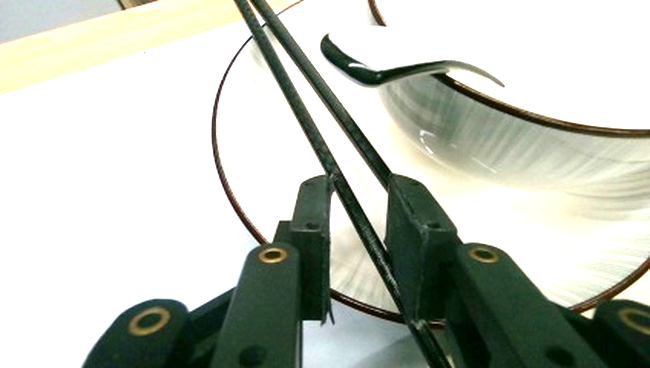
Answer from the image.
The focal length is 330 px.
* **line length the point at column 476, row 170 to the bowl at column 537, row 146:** 2.4 centimetres
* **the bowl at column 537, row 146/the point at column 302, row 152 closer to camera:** the bowl at column 537, row 146
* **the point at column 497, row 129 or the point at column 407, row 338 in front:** the point at column 497, row 129
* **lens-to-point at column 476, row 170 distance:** 10.5 centimetres
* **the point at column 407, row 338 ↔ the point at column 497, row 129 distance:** 8.0 centimetres
